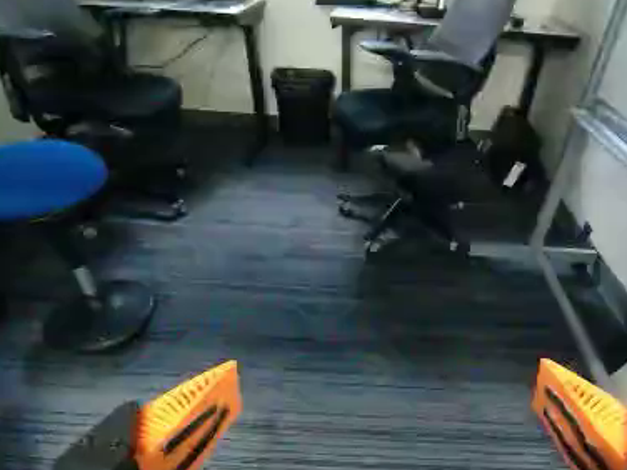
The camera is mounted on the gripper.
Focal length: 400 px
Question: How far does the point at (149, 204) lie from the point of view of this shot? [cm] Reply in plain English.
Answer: Looking through the camera, the point at (149, 204) is about 206.9 centimetres away.

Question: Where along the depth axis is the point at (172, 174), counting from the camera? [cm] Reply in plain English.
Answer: The estimated depth of the point at (172, 174) from the camera is 231.9 centimetres.

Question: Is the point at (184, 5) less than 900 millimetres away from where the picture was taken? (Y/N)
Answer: N

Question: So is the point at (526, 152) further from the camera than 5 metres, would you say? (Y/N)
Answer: N

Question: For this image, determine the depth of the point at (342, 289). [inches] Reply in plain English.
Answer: In this image, the depth of the point at (342, 289) is roughly 60.6 inches.

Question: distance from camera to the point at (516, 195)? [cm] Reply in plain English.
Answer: Looking through the camera, the point at (516, 195) is about 211.4 centimetres away.

